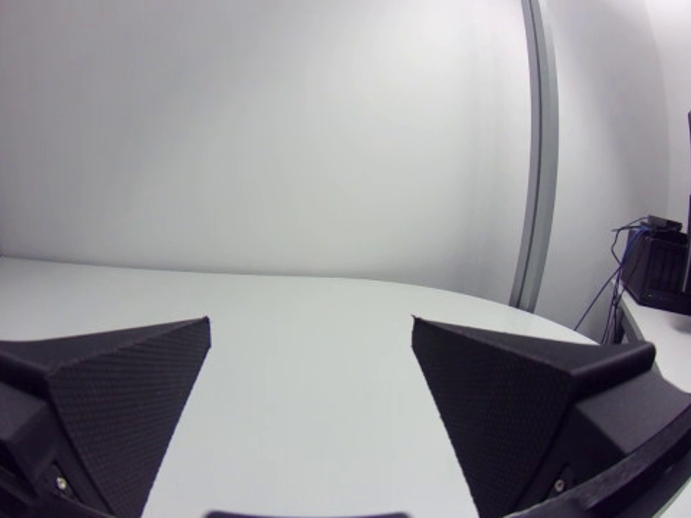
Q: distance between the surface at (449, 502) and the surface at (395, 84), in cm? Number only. 82.1
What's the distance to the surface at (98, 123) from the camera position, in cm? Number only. 61.3
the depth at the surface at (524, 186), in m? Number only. 0.858
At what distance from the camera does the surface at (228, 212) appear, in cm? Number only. 74.7
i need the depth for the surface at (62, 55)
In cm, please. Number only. 51.8
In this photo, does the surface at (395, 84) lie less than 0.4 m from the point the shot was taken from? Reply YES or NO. NO
